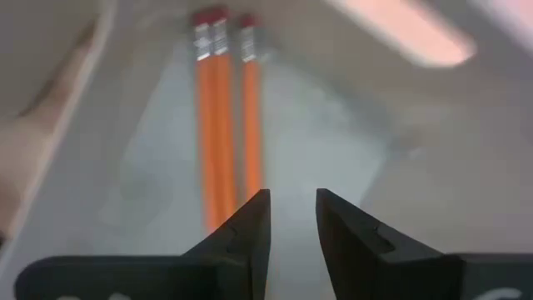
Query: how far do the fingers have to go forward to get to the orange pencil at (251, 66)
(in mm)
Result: 46 mm.
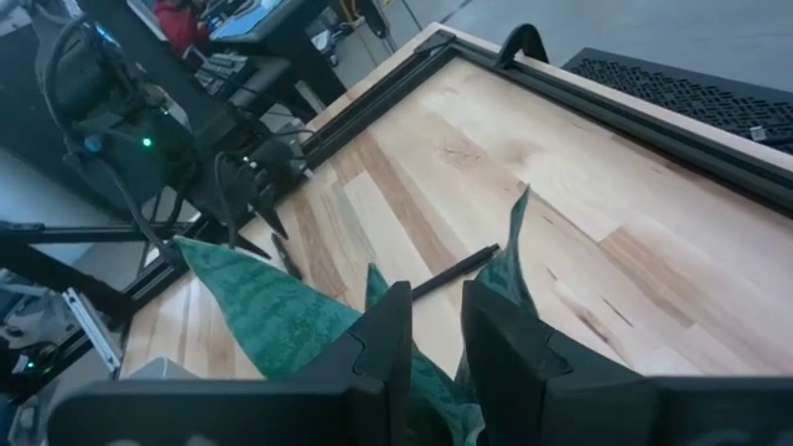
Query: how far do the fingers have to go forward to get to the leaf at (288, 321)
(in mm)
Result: 47 mm.
